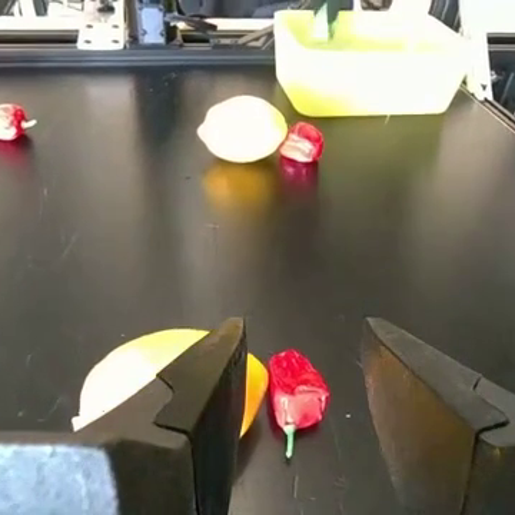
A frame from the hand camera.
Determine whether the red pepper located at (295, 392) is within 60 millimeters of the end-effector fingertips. no
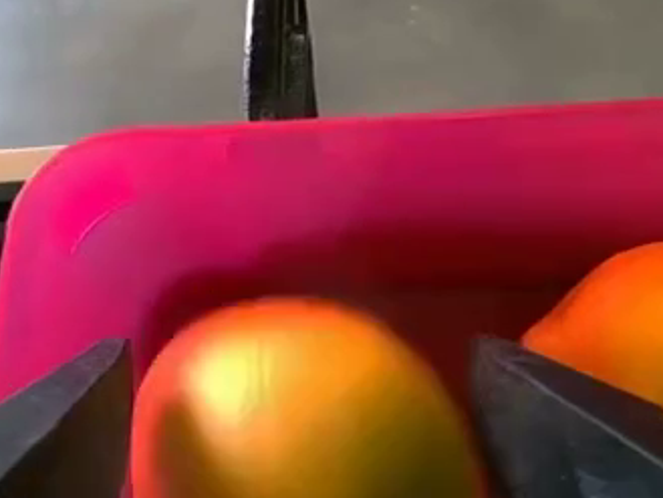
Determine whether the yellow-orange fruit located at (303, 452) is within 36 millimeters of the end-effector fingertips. yes
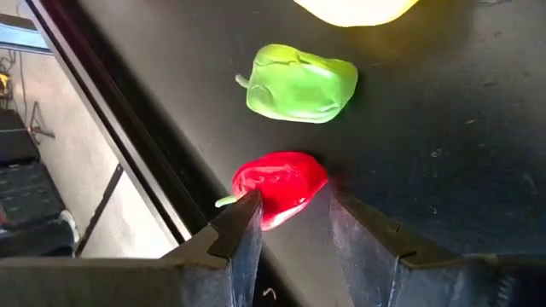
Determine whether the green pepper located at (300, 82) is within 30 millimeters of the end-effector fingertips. no
